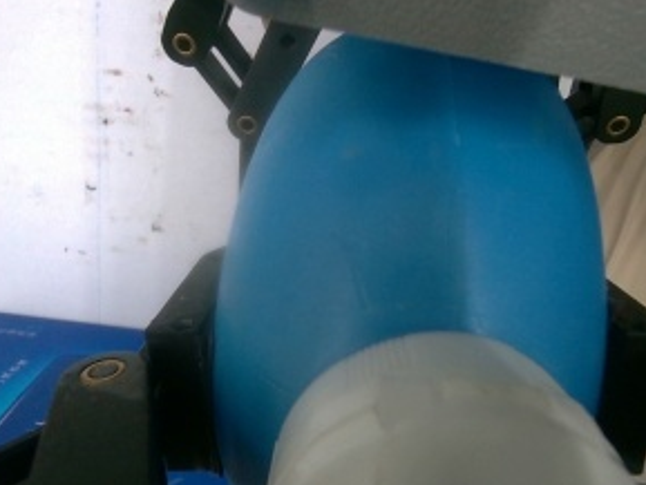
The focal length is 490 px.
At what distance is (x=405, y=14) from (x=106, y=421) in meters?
0.060

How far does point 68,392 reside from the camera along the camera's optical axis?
0.066 metres

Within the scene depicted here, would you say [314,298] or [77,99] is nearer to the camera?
[314,298]

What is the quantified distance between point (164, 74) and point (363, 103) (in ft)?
0.906

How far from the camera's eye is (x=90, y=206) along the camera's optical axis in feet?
1.105

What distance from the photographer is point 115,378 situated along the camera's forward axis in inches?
2.74

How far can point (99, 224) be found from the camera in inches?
13.40

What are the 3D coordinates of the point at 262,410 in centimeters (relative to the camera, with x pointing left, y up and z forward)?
(0.9, -2.4, 7.0)

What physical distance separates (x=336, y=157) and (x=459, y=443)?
0.040 meters

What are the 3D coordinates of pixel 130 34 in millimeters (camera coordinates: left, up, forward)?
(119, 129, 303)

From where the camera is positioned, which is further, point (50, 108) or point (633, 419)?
point (50, 108)

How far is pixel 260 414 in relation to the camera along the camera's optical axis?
0.070m

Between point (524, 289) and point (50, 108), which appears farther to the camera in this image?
point (50, 108)

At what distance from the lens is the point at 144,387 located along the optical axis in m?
0.068

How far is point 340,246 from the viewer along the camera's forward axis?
6.6cm

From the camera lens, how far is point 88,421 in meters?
0.061

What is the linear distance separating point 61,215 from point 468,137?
0.339 metres

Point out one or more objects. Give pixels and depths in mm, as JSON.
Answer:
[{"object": "blue bottle", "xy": [412, 222], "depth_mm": 64}, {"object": "white cap", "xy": [445, 436], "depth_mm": 48}]
